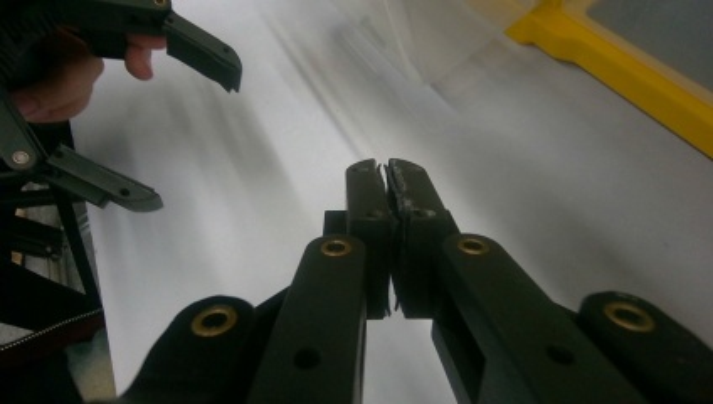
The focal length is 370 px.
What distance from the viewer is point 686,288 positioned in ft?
0.452

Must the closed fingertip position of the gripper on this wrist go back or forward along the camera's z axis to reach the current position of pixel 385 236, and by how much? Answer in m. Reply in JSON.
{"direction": "back", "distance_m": 0.030}

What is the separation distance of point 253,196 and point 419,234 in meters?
0.158

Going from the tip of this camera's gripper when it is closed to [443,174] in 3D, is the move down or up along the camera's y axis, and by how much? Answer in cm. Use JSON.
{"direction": "up", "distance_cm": 2.1}

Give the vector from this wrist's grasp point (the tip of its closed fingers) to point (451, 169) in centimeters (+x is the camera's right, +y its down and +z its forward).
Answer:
(4.0, -2.3, 7.5)

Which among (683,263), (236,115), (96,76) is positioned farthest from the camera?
(236,115)

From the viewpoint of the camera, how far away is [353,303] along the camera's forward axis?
0.199 ft

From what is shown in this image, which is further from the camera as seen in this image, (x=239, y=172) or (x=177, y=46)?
(x=239, y=172)

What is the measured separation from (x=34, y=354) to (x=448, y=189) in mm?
342

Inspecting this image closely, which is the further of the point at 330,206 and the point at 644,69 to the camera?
the point at 330,206

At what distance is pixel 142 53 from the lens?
187mm

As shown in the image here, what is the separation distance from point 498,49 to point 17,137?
0.227 meters

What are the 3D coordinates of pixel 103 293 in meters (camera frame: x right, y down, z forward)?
(-0.156, 0.057, 0.224)

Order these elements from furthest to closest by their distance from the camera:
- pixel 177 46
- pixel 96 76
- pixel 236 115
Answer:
1. pixel 236 115
2. pixel 96 76
3. pixel 177 46

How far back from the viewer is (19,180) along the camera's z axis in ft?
0.455

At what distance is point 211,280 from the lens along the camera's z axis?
0.205m

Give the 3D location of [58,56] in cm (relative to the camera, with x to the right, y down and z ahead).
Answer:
(-15.4, -7.5, 18.8)

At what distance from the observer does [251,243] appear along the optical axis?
0.676 ft

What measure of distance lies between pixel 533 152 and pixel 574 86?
0.138 ft

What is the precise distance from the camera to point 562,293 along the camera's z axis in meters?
0.150

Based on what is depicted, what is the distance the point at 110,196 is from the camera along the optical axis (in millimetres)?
147

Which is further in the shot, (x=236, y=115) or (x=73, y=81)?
(x=236, y=115)

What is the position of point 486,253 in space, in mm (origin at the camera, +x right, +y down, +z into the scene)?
(26, 10, 73)

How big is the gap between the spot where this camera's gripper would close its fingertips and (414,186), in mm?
20

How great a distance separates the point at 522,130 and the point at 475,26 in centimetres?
5.6

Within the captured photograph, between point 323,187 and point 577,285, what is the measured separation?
0.130m

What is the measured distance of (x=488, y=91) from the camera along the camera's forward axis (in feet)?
0.650
